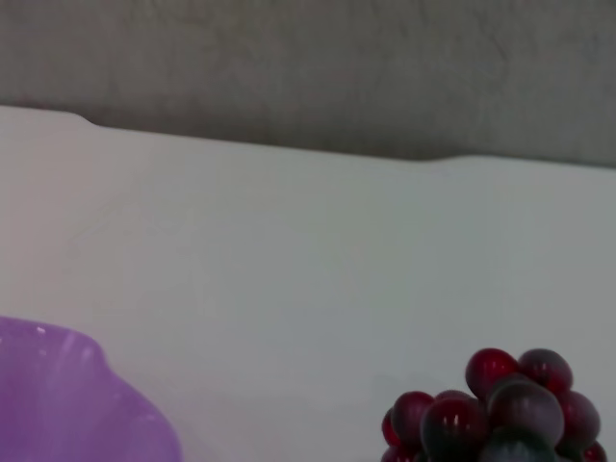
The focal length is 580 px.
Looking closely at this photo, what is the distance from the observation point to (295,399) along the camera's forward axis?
32.3 centimetres

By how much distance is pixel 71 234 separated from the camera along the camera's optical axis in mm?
476

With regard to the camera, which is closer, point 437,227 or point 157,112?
point 437,227

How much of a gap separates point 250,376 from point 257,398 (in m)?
0.018

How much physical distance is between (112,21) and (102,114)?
119mm

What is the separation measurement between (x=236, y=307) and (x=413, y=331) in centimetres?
11.9

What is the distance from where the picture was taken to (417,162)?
61.7 centimetres

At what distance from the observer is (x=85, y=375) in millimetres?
274

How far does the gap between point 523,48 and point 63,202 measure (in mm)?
424

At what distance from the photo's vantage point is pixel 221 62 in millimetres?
581

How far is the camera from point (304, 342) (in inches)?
14.28

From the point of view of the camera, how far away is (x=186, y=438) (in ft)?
0.991

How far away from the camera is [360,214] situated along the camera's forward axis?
1.647ft

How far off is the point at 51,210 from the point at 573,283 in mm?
424

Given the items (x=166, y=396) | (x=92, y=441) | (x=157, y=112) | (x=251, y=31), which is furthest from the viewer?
(x=157, y=112)

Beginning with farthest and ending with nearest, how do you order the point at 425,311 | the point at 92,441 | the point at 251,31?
the point at 251,31 > the point at 425,311 > the point at 92,441

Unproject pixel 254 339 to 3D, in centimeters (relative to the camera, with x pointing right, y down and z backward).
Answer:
(-3.8, 6.7, -36.6)

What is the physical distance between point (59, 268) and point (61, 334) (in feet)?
0.566

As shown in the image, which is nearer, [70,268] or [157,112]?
[70,268]

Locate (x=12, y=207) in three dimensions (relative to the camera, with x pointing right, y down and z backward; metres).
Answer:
(-0.262, -0.022, -0.511)

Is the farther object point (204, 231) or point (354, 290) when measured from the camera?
point (204, 231)

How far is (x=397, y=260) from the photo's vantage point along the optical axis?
1.447ft

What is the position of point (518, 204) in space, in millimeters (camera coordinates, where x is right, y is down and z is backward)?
(178, -24, -513)
